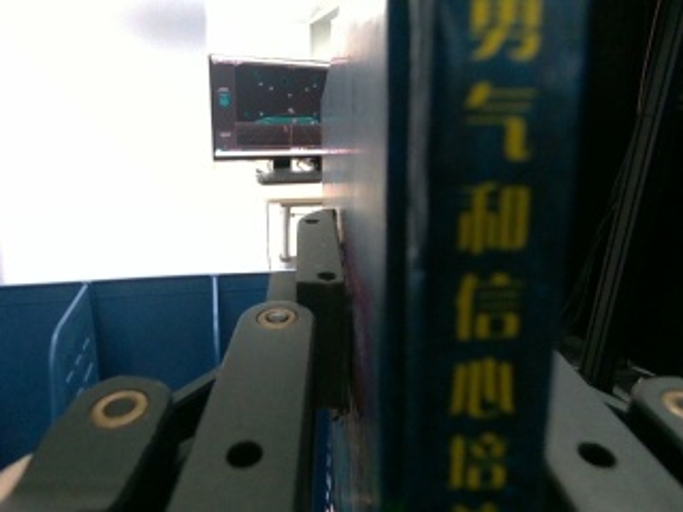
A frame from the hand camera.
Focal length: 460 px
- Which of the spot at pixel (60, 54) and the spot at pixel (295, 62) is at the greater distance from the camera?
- the spot at pixel (295, 62)
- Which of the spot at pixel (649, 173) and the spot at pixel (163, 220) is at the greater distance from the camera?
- the spot at pixel (163, 220)
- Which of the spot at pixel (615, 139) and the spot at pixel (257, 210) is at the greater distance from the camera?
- the spot at pixel (257, 210)
